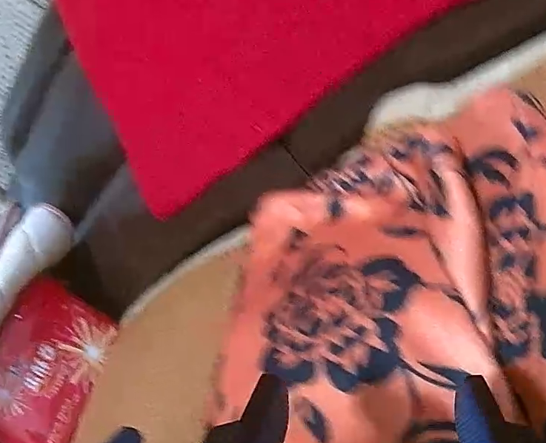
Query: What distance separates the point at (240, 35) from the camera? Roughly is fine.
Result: I'd estimate 523 millimetres.
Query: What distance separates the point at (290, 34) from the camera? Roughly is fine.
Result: I'd estimate 491 millimetres.
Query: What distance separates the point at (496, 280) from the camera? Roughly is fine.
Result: I'd estimate 166 millimetres.
